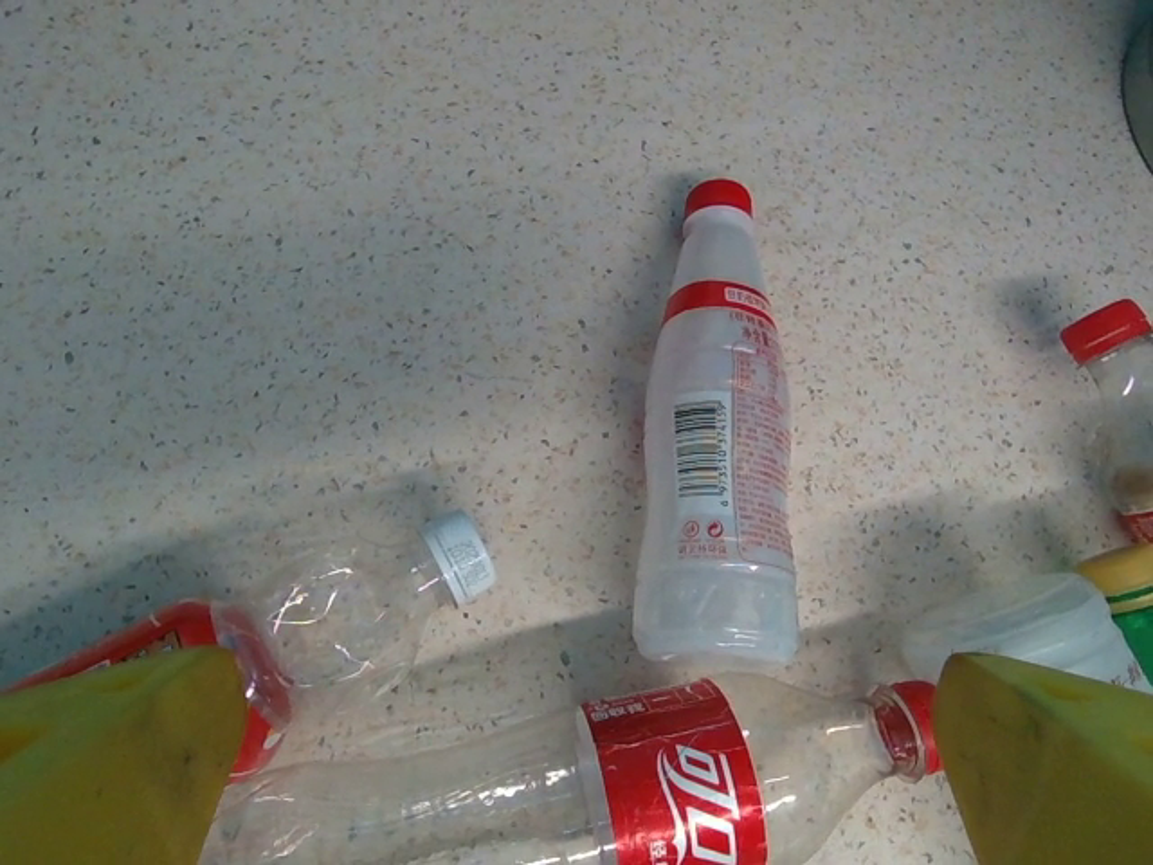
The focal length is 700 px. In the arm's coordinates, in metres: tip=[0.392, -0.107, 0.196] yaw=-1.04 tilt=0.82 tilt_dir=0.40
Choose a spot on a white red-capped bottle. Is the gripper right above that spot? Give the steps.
White red-capped bottle: at (714, 572)
Where the gripper would land: (520, 679)
Offset right in the image ≈ 0.056 m
Offset up in the image ≈ 0.033 m
Image right, in the arm's axes = (cos(yaw), sin(yaw)) = (cos(-1.04), sin(-1.04)) = (0.506, -0.862)
Image up, in the arm's axes = (-sin(yaw), cos(yaw)) = (0.862, 0.506)
Move = offset right · image right + offset up · image up = 0.056 · (0.506, -0.862) + 0.033 · (0.862, 0.506) = (0.057, -0.032) m
New position = tip + move = (0.392, -0.107) + (0.057, -0.032) = (0.449, -0.139) m
Length of the move = √(0.057² + (-0.032)²) = 0.065 m
Lined up (within 0.02 m)? 0.065 ≥ 0.02, so no
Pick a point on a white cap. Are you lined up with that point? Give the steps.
White cap: at (454, 541)
Where the gripper would land: (520, 679)
Offset right in the image ≈ -0.025 m
Offset up in the image ≈ 0.044 m
Image right, in the arm's axes = (cos(yaw), sin(yaw)) = (cos(-1.04), sin(-1.04)) = (0.506, -0.862)
Image up, in the arm's axes = (-sin(yaw), cos(yaw)) = (0.862, 0.506)
Move = offset right · image right + offset up · image up = -0.025 · (0.506, -0.862) + 0.044 · (0.862, 0.506) = (0.025, 0.044) m
New position = tip + move = (0.392, -0.107) + (0.025, 0.044) = (0.417, -0.063) m
Length of the move = √(0.025² + 0.044²) = 0.051 m
Lined up (within 0.02 m)? 0.051 ≥ 0.02, so no
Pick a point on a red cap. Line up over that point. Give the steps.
Red cap: at (723, 190)
Where the gripper would land: (520, 679)
Offset right in the image ≈ 0.079 m
Offset up in the image ≈ 0.203 m
Image right, in the arm's axes = (cos(yaw), sin(yaw)) = (cos(-1.04), sin(-1.04)) = (0.506, -0.862)
Image up, in the arm's axes = (-sin(yaw), cos(yaw)) = (0.862, 0.506)
Move = offset right · image right + offset up · image up = 0.079 · (0.506, -0.862) + 0.203 · (0.862, 0.506) = (0.215, 0.035) m
New position = tip + move = (0.392, -0.107) + (0.215, 0.035) = (0.607, -0.072) m
Length of the move = √(0.215² + 0.035²) = 0.218 m
Lined up to begin with (within 0.02 m)? 0.218 ≥ 0.02, so no
